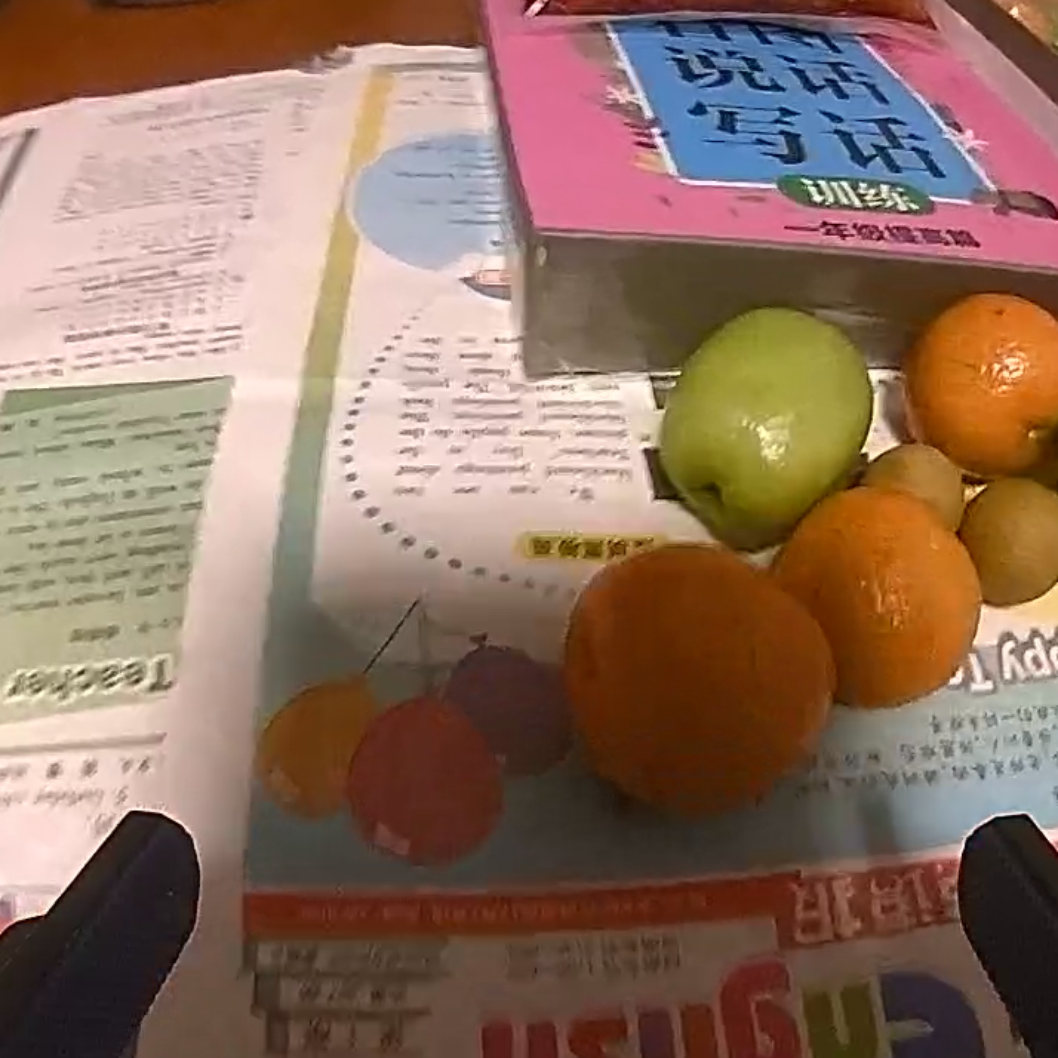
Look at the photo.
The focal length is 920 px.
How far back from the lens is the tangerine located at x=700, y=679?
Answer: Maybe 5.0 inches.
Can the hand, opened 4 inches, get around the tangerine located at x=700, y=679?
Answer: yep
